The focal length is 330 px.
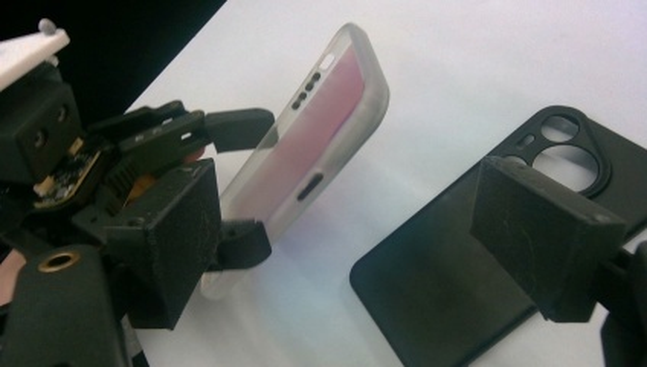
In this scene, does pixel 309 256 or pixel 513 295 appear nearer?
pixel 513 295

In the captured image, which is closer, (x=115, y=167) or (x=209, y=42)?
(x=115, y=167)

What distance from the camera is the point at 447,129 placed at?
22.7 cm

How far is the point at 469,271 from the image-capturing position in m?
0.174

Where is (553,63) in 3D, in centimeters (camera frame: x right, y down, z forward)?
(15.0, -7.8, 21.4)

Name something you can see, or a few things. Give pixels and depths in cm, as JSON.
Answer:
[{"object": "black case", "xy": [443, 291], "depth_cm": 17.6}]

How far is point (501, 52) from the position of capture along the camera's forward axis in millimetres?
234

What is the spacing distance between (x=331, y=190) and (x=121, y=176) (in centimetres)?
13.4

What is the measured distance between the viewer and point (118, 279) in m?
0.064

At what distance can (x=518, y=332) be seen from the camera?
0.535ft

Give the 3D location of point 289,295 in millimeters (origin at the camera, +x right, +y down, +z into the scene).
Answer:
(-23, 76, 225)

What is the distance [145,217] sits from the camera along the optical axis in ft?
0.220

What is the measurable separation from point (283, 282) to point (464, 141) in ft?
0.509

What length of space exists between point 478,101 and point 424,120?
0.037m

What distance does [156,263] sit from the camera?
0.216 feet

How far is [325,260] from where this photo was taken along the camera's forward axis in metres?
0.224

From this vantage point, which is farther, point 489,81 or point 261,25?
point 261,25

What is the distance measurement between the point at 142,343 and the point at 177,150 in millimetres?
176
